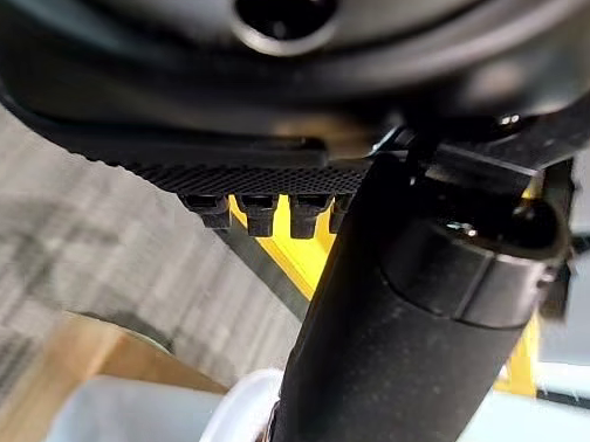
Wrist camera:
(1) What is the range offset of point column 300, row 429 behind point column 205, row 54 (cm)? A rough figure will do.
Solution: Point column 300, row 429 is farther by 2cm.
